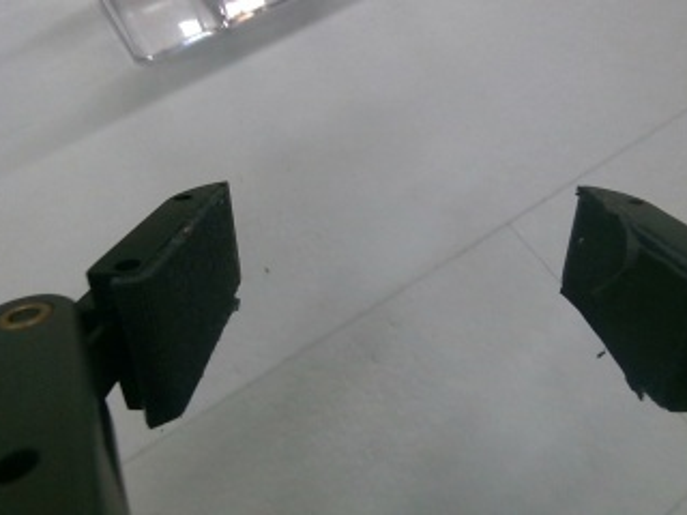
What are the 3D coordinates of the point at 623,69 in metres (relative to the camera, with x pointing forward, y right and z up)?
(0.191, 0.120, 0.080)

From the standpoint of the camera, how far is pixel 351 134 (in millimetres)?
183

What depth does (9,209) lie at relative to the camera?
175mm

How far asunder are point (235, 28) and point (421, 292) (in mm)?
151

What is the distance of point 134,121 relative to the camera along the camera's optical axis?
0.628ft

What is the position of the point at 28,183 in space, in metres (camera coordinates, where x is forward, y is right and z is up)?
(0.180, -0.117, 0.028)

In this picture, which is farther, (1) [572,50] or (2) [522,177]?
(1) [572,50]

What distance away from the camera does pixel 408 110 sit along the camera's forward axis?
18.7 centimetres

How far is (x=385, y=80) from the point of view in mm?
195

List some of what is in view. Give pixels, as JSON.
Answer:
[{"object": "clear box", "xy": [183, 22]}]

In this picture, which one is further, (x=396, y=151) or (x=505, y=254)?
(x=396, y=151)

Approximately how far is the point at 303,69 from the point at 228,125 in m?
0.042

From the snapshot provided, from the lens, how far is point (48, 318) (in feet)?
0.241

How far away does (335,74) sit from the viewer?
19.8 centimetres

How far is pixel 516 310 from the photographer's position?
148mm

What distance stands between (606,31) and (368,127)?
12.0 cm

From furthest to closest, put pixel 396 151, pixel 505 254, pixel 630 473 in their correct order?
pixel 396 151
pixel 505 254
pixel 630 473

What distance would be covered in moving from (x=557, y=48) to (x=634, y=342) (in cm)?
16.3
